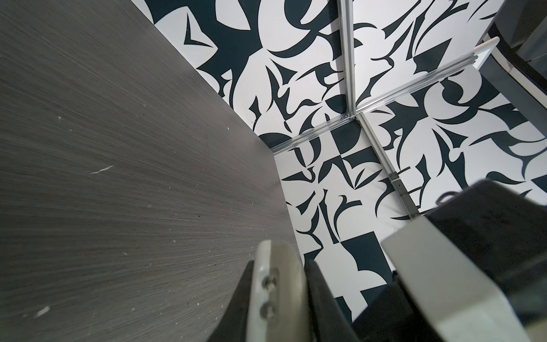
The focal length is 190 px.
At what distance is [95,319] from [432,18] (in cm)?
95.5

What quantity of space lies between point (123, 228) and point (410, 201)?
0.817 meters

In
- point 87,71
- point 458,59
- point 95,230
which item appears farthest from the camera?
point 458,59

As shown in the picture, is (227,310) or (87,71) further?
(87,71)

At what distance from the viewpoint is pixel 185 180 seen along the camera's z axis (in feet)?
1.030

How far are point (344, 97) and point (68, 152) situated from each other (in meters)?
0.828

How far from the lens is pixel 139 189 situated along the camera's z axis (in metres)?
0.235

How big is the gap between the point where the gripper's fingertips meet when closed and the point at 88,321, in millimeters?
180

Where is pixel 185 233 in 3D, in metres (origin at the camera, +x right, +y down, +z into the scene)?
(-0.136, 0.094, 0.274)

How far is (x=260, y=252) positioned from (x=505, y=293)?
0.072 metres

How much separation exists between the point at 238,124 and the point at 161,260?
18.48 inches

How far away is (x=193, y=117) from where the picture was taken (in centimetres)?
40.1

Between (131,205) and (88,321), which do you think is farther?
(131,205)

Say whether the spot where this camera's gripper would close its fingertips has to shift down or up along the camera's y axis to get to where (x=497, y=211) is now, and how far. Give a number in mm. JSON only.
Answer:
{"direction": "up", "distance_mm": 37}

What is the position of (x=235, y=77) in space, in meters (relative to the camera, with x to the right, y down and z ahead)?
(-0.137, -0.246, 0.585)

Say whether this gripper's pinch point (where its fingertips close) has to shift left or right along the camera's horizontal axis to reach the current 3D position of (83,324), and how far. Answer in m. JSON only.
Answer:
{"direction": "left", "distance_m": 0.155}

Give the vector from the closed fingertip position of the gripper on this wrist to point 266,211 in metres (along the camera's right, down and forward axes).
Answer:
(-0.042, 0.087, 0.490)

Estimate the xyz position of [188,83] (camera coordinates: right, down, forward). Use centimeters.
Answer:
(-21.0, -17.2, 43.6)

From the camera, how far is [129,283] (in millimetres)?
189

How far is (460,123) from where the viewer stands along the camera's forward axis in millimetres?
749

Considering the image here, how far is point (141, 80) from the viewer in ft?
0.993

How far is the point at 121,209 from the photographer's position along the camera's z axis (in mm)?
207

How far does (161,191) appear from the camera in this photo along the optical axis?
263mm

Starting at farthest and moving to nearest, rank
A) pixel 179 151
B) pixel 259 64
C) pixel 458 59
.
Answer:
pixel 458 59
pixel 259 64
pixel 179 151

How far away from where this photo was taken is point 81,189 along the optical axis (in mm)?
181

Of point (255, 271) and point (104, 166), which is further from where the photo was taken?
point (104, 166)

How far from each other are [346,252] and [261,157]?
18.90 inches
